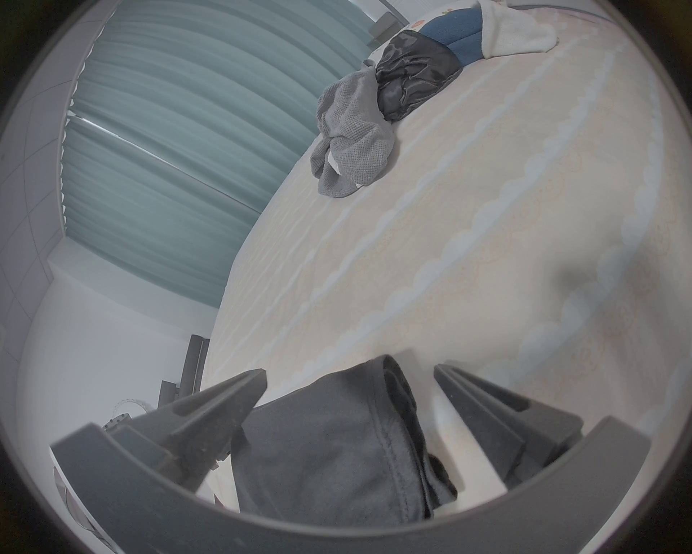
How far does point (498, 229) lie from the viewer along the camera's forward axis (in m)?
0.094

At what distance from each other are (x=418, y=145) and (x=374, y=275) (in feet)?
0.548

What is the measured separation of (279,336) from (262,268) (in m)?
0.280

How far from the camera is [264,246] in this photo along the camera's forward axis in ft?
1.879

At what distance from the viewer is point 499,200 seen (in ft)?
0.320

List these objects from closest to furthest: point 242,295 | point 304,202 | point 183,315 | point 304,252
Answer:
point 304,252 → point 304,202 → point 242,295 → point 183,315

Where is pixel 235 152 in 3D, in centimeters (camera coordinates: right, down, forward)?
(-81.5, -92.6, 108.9)

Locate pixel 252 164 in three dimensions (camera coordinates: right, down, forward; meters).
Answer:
(-0.704, -0.859, 1.191)

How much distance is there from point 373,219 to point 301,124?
4.531 feet

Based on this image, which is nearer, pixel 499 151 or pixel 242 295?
pixel 499 151

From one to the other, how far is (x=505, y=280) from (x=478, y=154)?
4.50 inches

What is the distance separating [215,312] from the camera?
7.423 ft

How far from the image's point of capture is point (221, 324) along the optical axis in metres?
0.712

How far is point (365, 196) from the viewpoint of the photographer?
0.737 feet

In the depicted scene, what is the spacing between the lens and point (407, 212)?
0.522 ft

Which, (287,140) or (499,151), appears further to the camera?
(287,140)

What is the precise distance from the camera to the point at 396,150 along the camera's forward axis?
0.214m

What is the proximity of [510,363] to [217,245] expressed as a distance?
6.880ft

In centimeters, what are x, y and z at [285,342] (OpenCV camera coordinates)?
(-7.9, 8.4, 23.2)

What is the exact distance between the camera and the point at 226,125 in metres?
0.933

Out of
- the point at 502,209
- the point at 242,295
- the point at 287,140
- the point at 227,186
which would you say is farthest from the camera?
the point at 227,186

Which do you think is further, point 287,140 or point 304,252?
point 287,140

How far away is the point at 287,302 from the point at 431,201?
230 millimetres
